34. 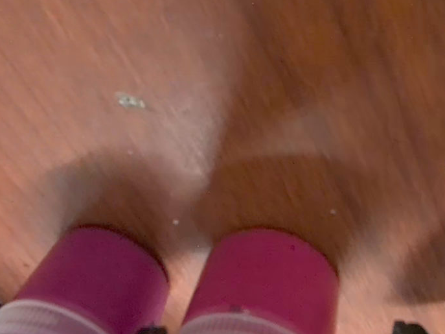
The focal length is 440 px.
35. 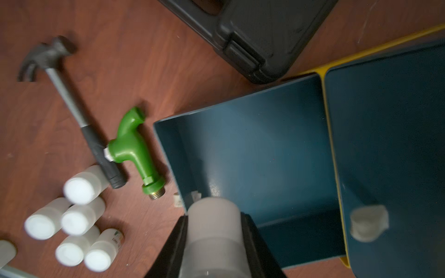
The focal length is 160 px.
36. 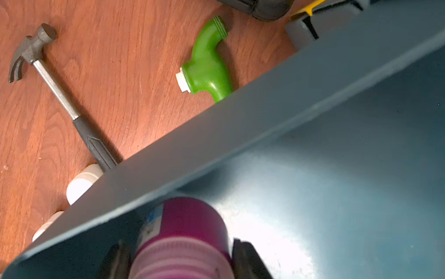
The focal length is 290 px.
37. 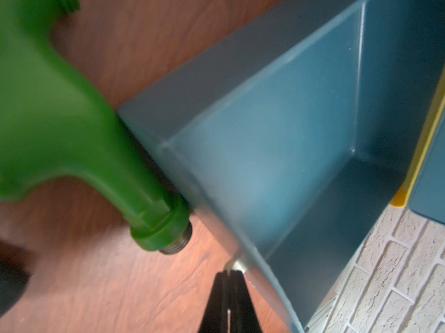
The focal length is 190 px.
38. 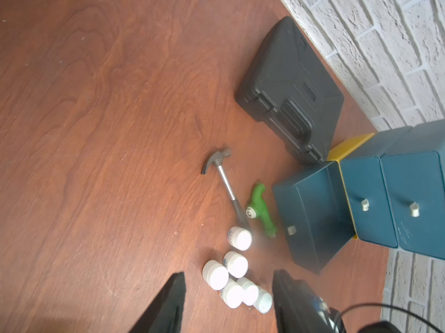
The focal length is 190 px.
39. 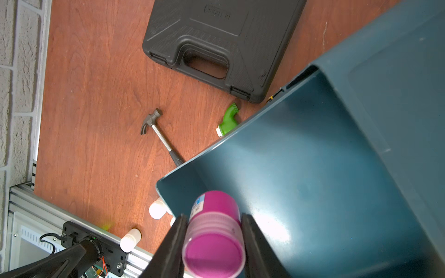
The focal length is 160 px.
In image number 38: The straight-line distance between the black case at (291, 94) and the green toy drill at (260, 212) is 21.8 cm.
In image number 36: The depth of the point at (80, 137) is 28.8 cm.
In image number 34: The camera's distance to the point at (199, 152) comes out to 9.4 cm.
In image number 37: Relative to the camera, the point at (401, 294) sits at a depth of 45.5 cm.
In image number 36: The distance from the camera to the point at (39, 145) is 29.2 cm.
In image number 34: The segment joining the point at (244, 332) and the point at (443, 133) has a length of 4.8 cm.
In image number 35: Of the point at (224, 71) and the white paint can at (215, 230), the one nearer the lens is the white paint can at (215, 230).
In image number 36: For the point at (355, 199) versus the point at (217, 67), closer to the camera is the point at (355, 199).
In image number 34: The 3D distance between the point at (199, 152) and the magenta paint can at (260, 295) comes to 2.9 cm.
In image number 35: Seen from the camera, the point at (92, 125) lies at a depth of 19.2 cm.
